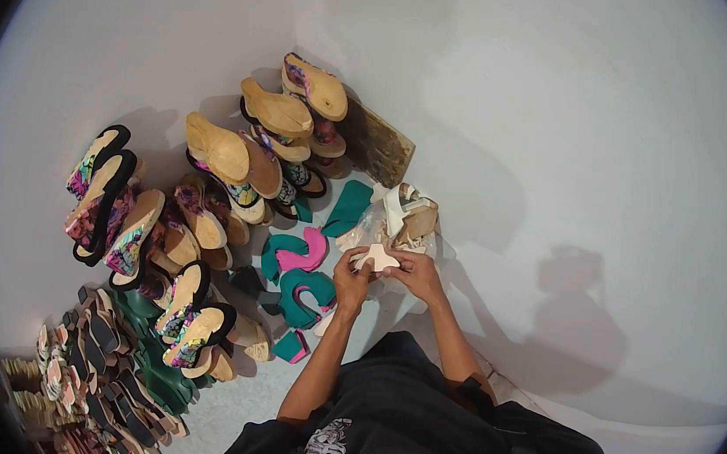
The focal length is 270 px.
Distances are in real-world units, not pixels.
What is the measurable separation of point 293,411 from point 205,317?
257 mm

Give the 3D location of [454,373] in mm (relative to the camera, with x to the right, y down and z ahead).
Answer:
(164, 272, 424)

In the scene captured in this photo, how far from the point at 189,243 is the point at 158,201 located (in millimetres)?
126

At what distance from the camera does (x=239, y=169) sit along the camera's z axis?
45.7 centimetres

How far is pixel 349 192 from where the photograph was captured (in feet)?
2.654

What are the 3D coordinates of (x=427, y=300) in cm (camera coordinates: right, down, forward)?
(12.1, 14.0, 49.1)

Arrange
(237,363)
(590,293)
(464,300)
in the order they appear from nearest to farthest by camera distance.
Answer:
(590,293)
(237,363)
(464,300)

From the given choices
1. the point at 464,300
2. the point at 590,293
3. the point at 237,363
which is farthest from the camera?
the point at 464,300

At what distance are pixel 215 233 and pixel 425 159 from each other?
506 mm

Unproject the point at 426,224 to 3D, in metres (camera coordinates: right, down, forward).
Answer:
(0.166, -0.007, 0.707)

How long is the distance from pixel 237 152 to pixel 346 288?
33.1 cm

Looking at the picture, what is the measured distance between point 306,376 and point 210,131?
0.499 m

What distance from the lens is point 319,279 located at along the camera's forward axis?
0.710 metres

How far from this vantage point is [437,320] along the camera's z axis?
1.570ft

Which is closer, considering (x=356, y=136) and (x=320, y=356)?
(x=320, y=356)

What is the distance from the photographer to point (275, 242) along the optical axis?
737 mm

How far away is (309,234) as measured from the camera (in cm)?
75.1

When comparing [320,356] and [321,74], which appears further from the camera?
[321,74]

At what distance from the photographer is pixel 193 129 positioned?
462 millimetres

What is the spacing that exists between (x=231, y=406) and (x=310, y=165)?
2.533ft

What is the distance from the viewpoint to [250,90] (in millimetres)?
507

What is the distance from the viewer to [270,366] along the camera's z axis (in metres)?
0.628

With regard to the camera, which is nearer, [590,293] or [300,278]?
[590,293]
